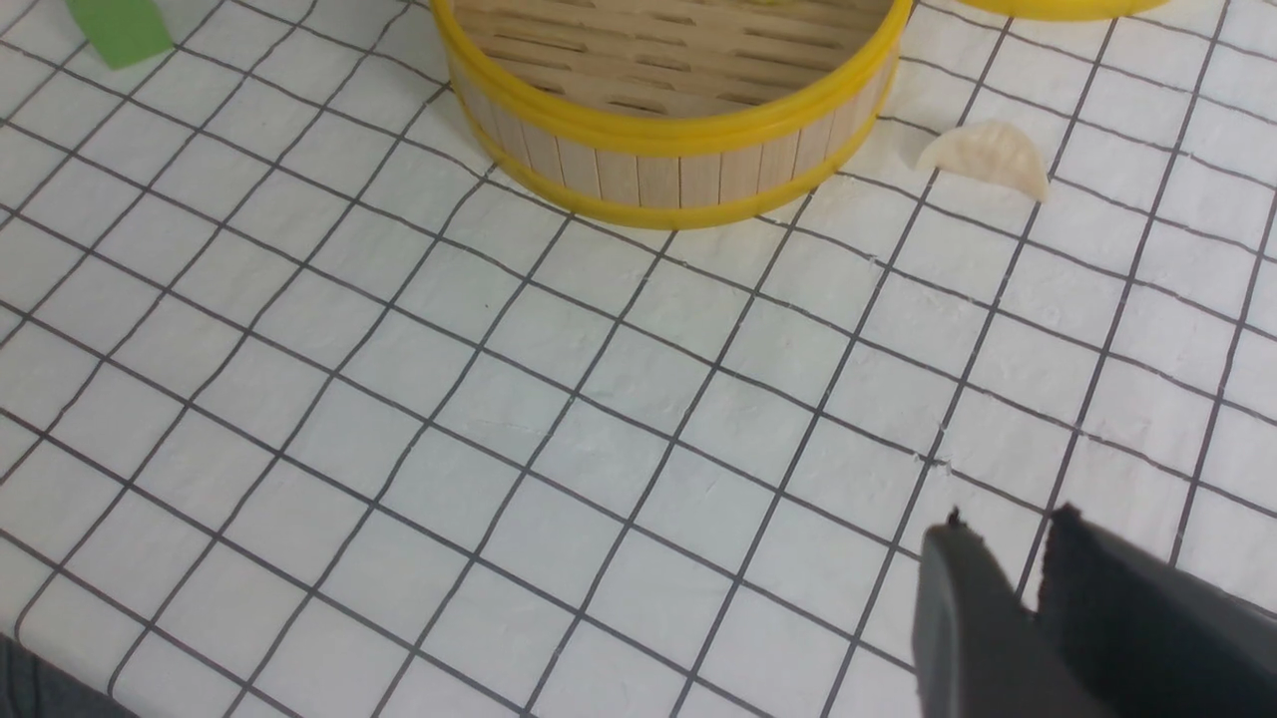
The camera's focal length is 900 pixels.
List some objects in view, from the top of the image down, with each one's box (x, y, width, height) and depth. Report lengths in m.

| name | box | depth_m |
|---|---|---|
| yellow round wooden basket | [432, 0, 479, 228] | 0.417 |
| yellow object | [431, 0, 480, 228] | 0.388 |
| white dumpling | [918, 121, 131, 80] | 0.411 |

